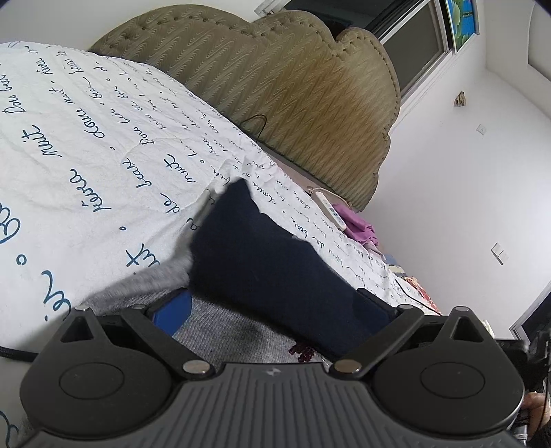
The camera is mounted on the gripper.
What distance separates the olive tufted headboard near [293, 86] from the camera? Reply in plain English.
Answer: Looking through the camera, the olive tufted headboard near [293, 86] is about 91.9 centimeters away.
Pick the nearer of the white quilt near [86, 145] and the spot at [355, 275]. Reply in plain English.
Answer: Of the white quilt near [86, 145] and the spot at [355, 275], the shallower in depth is the white quilt near [86, 145].
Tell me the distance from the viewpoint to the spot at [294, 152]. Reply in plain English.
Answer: Relative to the camera, the spot at [294, 152] sits at a depth of 123.8 centimeters.
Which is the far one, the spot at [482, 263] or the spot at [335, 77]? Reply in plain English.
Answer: Checking the spot at [482, 263] against the spot at [335, 77], the farther from the camera turns out to be the spot at [482, 263].
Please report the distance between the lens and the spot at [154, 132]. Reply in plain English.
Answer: The spot at [154, 132] is at a depth of 27.7 centimeters.
